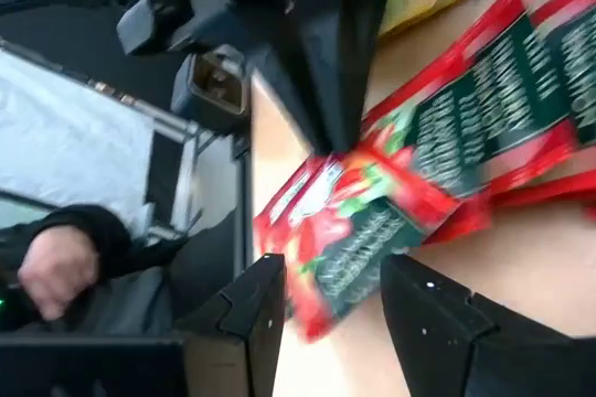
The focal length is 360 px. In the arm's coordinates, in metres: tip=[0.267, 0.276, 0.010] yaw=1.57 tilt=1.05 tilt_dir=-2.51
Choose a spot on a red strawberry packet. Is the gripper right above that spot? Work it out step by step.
Red strawberry packet: pixel (595, 31)
Where the gripper would land: (355, 267)
Offset right in the image ≈ 0.075 m
Offset up in the image ≈ 0.052 m
Image right, in the arm's axes = (cos(yaw), sin(yaw)) = (cos(1.57), sin(1.57)) = (0.001, 1.000)
Image up, in the arm's axes = (-sin(yaw), cos(yaw)) = (-1.000, 0.001)
Move = offset right × image right + offset up × image up = 0.075 × (0.001, 1.000) + 0.052 × (-1.000, 0.001) = (-0.052, 0.075) m
New position = tip + move = (0.267, 0.276) + (-0.052, 0.075) = (0.215, 0.351) m
Distance to move = √((-0.052)² + 0.075²) = 0.091 m
Lined up (within 0.02 m)? 0.091 ≥ 0.02, so no
